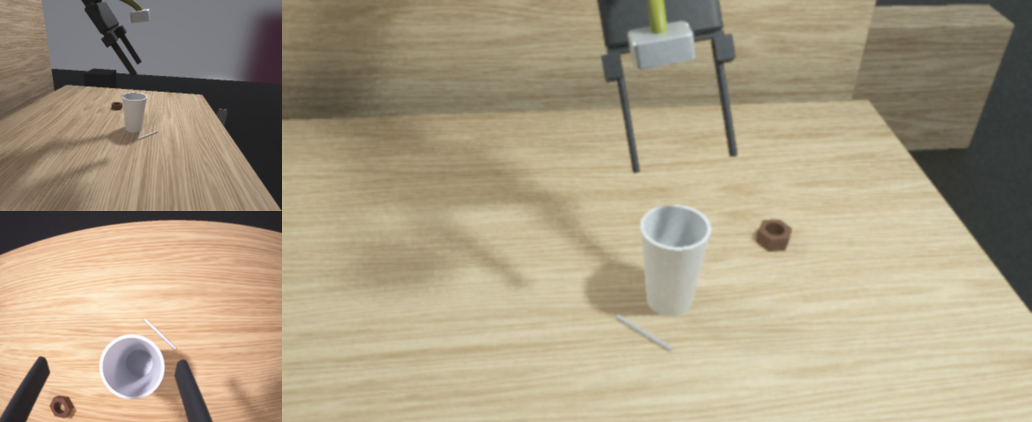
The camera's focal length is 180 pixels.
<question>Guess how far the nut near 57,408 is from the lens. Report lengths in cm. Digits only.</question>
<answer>27.5</answer>
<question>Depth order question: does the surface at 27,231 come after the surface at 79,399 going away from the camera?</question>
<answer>yes</answer>
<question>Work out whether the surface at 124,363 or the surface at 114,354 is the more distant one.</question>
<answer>surface at 124,363</answer>
